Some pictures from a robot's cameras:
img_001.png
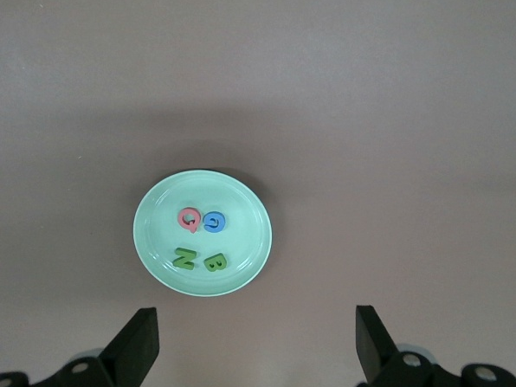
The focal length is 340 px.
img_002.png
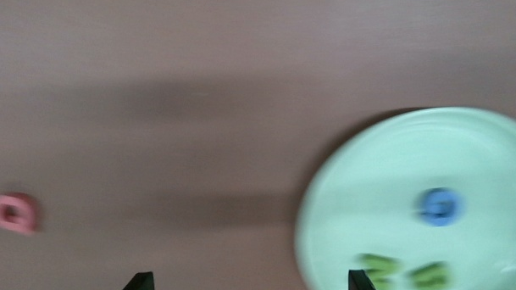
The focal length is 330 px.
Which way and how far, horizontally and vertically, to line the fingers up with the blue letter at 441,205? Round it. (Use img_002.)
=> Right by 15 cm; up by 1 cm.
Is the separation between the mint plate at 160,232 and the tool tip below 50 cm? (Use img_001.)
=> Yes.
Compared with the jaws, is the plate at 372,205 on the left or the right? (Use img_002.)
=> Right.
